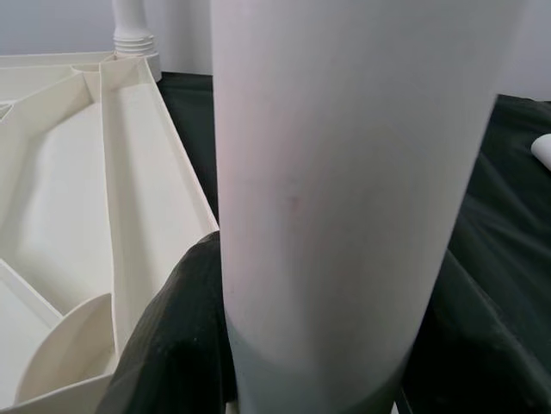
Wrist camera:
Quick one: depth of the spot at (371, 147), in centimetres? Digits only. 5.4
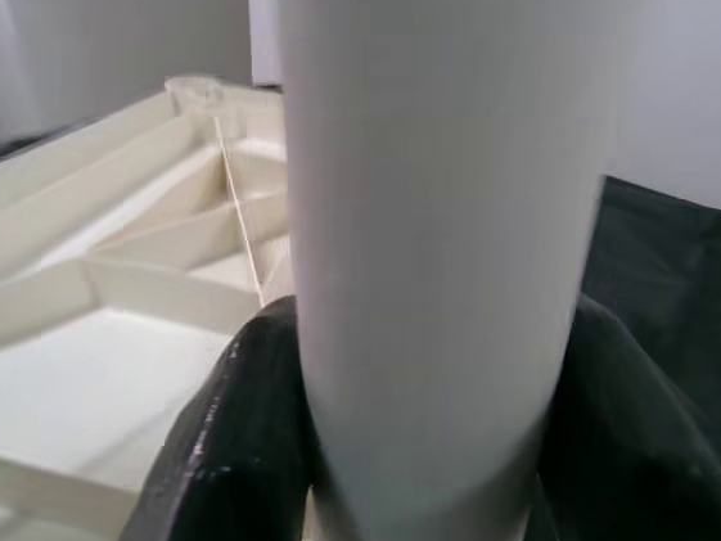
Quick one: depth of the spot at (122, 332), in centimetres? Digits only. 28.8
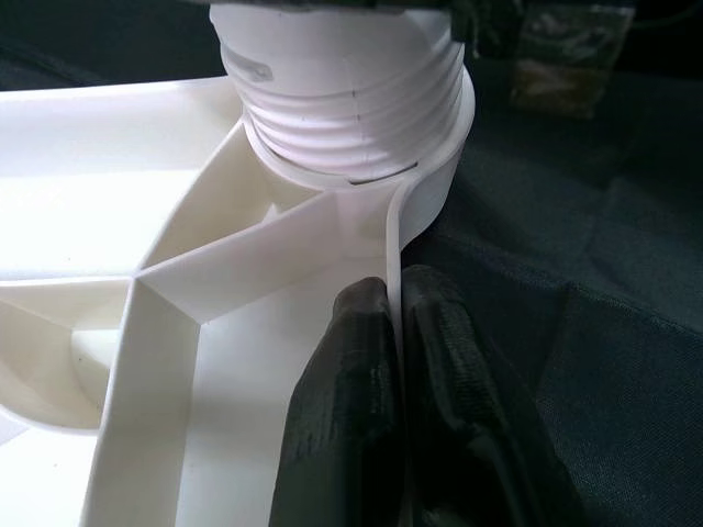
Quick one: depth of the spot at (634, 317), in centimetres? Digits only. 11.5
